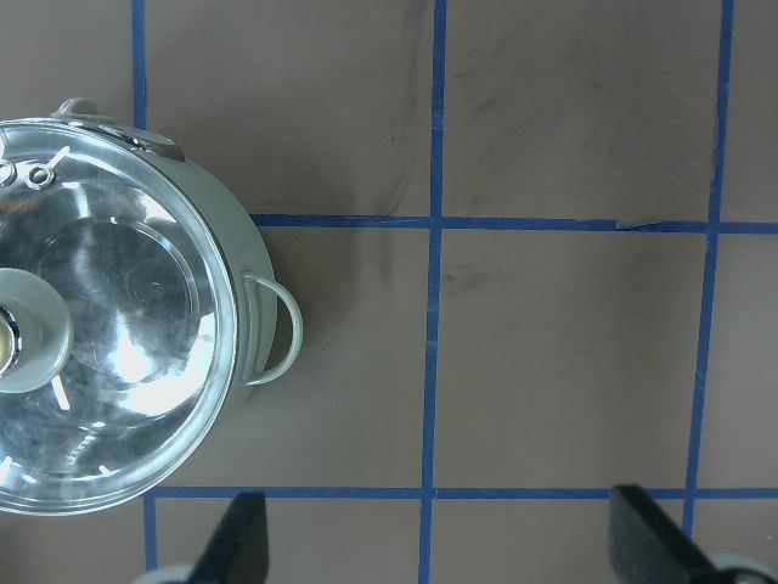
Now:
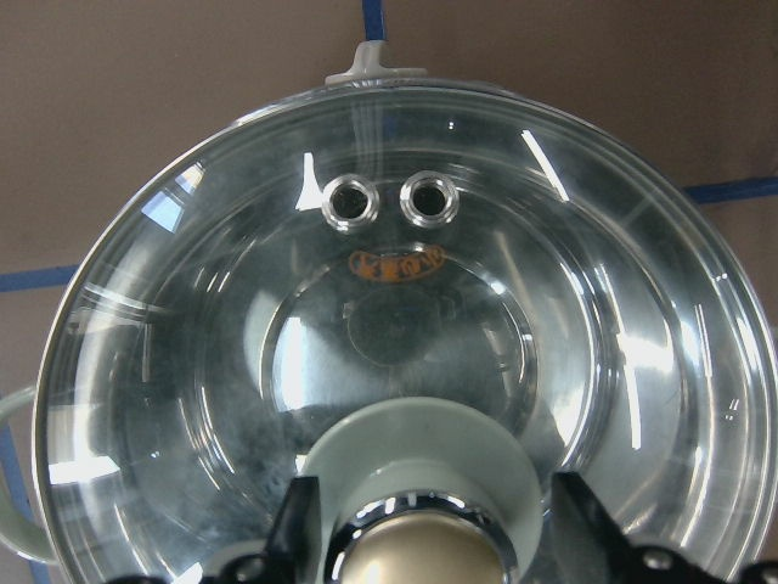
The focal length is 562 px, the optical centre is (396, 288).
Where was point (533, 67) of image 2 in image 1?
[237, 128]
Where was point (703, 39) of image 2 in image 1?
[346, 124]
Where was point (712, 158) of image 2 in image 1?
[350, 199]
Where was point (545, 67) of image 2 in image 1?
[245, 129]
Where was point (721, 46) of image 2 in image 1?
[357, 130]
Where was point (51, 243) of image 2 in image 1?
out of view
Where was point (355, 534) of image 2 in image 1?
out of view
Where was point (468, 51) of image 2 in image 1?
[197, 113]
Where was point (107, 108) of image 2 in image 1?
out of view
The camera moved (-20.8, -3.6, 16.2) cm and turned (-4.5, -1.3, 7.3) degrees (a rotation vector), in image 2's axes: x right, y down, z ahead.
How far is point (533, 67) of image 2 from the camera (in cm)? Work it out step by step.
In image 1: (237, 128)
Lens distortion: small
With the camera's turn undone = (237, 128) rotated by (4.5, 1.3, -7.3) degrees = (225, 102)
Disparity in x = 225 - 533 = -308 px
Pixels from centre = 225 - 396 = -171 px
Depth = (focal length × move right - pixels from centre × move ahead) / disparity = (562 × (-20.8) - (-171) × 16.2) / (-308) = (-11689.6 - (-2770.2)) / (-308) = -8919.4 / (-308) = 29.0 cm
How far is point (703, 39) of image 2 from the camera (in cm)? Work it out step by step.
In image 1: (346, 124)
Lens distortion: small
With the camera's turn undone = (346, 124) rotated by (4.5, 1.3, -7.3) degrees = (334, 83)
Disparity in x = 334 - 703 = -369 px
Pixels from centre = 334 - 396 = -62 px
Depth = (focal length × move right - pixels from centre × move ahead) / disparity = (562 × (-20.8) - (-62) × 16.2) / (-369) = (-11689.6 - (-1004.4)) / (-369) = -10685.2 / (-369) = 29.0 cm
